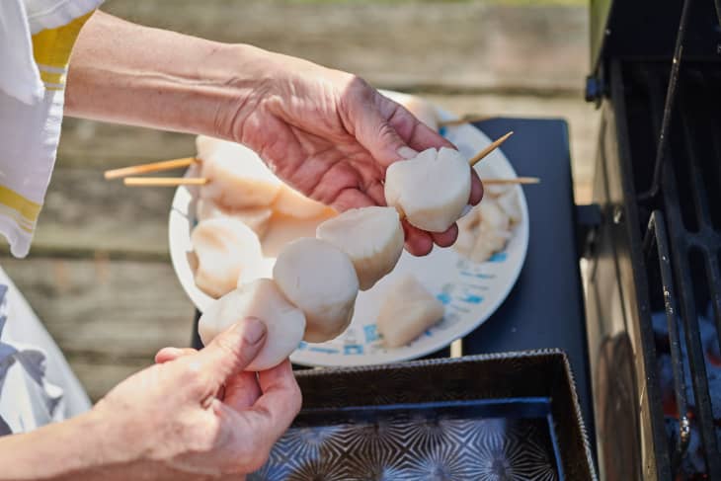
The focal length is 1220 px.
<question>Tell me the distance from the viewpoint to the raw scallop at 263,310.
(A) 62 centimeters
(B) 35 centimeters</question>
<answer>A</answer>
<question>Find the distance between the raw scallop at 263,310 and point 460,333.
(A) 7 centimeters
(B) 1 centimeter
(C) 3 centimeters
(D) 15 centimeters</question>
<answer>D</answer>
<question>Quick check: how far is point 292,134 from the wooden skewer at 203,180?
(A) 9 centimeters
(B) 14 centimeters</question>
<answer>A</answer>
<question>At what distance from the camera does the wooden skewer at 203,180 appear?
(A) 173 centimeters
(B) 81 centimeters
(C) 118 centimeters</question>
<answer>B</answer>
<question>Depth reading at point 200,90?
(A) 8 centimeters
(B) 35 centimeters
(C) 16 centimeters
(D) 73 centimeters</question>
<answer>D</answer>
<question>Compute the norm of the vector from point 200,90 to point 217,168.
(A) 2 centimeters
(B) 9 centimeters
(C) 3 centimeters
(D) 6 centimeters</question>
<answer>B</answer>
